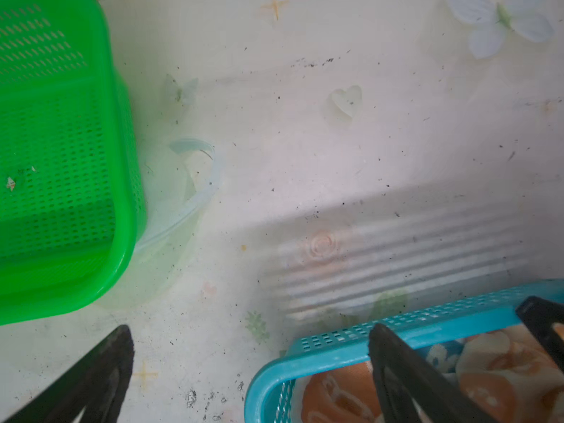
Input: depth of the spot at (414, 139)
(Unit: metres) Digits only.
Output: 0.283
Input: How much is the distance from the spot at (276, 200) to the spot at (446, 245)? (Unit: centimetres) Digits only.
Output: 18.8
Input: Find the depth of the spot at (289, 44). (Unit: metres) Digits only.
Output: 0.277
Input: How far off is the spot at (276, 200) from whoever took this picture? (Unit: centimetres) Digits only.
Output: 27.3
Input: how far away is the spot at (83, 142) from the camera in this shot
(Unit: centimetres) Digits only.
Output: 25.5
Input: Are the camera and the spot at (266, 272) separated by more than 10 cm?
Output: Yes.
